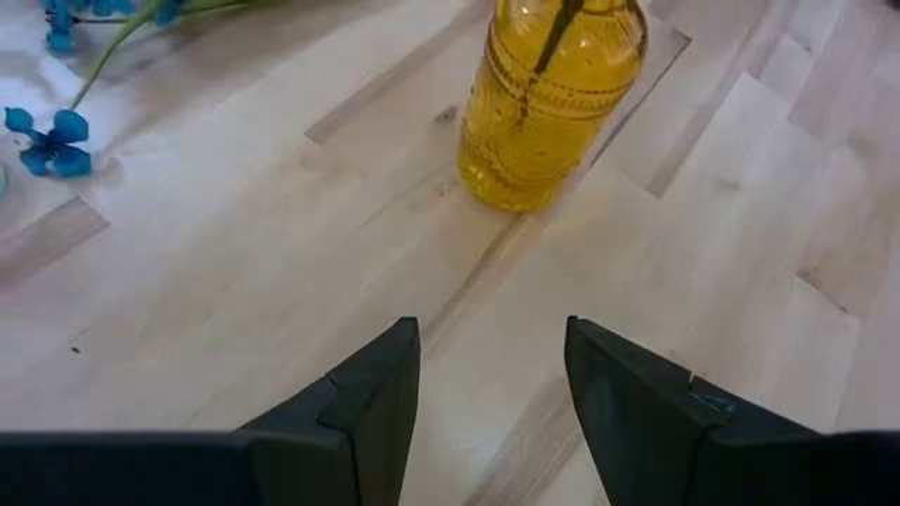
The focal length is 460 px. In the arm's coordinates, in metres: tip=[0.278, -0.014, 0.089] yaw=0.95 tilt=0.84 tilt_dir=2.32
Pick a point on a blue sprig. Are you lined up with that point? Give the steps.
Blue sprig: at (51, 153)
Where the gripper would land if lowered vertically: (428, 403)
Error right in the picture: about -0.179 m
Error up in the picture: about 0.104 m
Picture right, in the arm's axes = (cos(yaw), sin(yaw)) = (cos(0.95), sin(0.95)) = (0.582, 0.813)
Picture up, in the arm's axes = (-sin(yaw), cos(yaw)) = (-0.813, 0.582)
Move = error right * picture right + error up * picture up = -0.179 * (0.582, 0.813) + 0.104 * (-0.813, 0.582) = (-0.189, -0.085) m
New position = tip + move = (0.278, -0.014) + (-0.189, -0.085) = (0.089, -0.099) m
Length of the move = sqrt((-0.189)^2 + (-0.085)^2) = 0.207 m
Lined up (within 0.02 m)? 0.207 >= 0.02, so no
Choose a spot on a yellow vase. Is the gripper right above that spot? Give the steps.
Yellow vase: at (567, 44)
Where the gripper would land if lowered vertically: (428, 403)
Error right in the picture: about 0.033 m
Error up in the picture: about 0.114 m
Picture right, in the arm's axes = (cos(yaw), sin(yaw)) = (cos(0.95), sin(0.95)) = (0.582, 0.813)
Picture up, in the arm's axes = (-sin(yaw), cos(yaw)) = (-0.813, 0.582)
Move = error right * picture right + error up * picture up = 0.033 * (0.582, 0.813) + 0.114 * (-0.813, 0.582) = (-0.073, 0.093) m
New position = tip + move = (0.278, -0.014) + (-0.073, 0.093) = (0.205, 0.079) m
Length of the move = sqrt((-0.073)^2 + 0.093^2) = 0.118 m
Lined up (within 0.02 m)? 0.118 >= 0.02, so no
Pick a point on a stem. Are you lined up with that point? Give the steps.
Stem: at (132, 23)
Where the gripper would land if lowered vertically: (428, 403)
Error right in the picture: about -0.164 m
Error up in the picture: about 0.183 m
Picture right, in the arm's axes = (cos(yaw), sin(yaw)) = (cos(0.95), sin(0.95)) = (0.582, 0.813)
Picture up, in the arm's axes = (-sin(yaw), cos(yaw)) = (-0.813, 0.582)
Move = error right * picture right + error up * picture up = -0.164 * (0.582, 0.813) + 0.183 * (-0.813, 0.582) = (-0.244, -0.027) m
New position = tip + move = (0.278, -0.014) + (-0.244, -0.027) = (0.034, -0.041) m
Length of the move = sqrt((-0.244)^2 + (-0.027)^2) = 0.245 m
Lined up (within 0.02 m)? 0.245 >= 0.02, so no
